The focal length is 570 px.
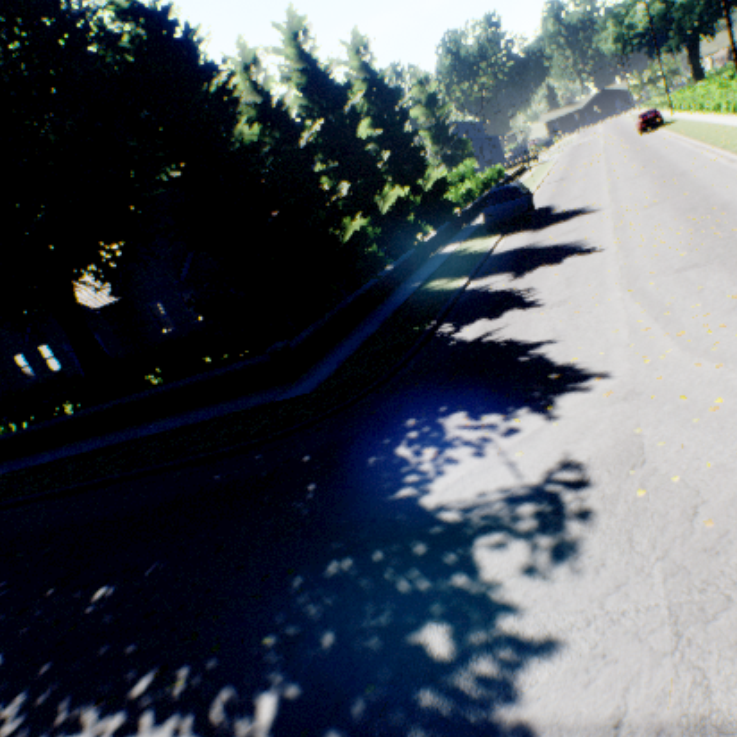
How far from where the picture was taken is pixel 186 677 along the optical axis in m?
5.73

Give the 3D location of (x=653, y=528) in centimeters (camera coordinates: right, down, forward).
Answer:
(246, 136, 471)

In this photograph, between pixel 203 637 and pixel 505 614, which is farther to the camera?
pixel 203 637

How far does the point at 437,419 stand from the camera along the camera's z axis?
8678 millimetres

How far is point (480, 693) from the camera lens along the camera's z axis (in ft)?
13.4

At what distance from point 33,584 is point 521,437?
25.1ft

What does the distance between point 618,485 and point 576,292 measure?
719cm

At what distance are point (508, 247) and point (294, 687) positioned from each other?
689 inches

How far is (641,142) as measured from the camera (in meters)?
38.3

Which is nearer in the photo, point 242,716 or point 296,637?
point 242,716

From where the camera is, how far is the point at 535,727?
3669mm

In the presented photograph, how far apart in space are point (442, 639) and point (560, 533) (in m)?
1.42

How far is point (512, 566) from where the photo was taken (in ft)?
16.7

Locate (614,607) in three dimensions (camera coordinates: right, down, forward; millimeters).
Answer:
(1864, 1783, 4194)

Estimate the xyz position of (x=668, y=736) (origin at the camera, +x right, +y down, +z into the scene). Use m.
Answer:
(1.75, 2.12, 3.23)

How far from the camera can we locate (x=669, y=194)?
17.4 metres

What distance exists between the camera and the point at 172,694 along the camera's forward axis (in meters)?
5.59

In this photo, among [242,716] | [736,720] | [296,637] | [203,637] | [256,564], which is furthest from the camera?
[256,564]

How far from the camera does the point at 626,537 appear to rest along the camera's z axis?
476cm

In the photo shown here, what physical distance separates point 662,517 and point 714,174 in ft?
57.4

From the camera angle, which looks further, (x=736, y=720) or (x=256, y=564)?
(x=256, y=564)

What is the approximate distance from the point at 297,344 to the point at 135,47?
8.26m

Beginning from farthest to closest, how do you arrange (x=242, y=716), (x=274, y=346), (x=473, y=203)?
(x=473, y=203)
(x=274, y=346)
(x=242, y=716)
